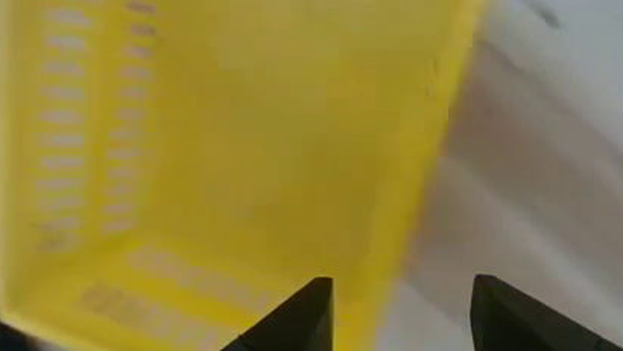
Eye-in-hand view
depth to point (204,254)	7.6 inches
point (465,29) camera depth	5.7 inches
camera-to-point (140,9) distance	7.0 inches
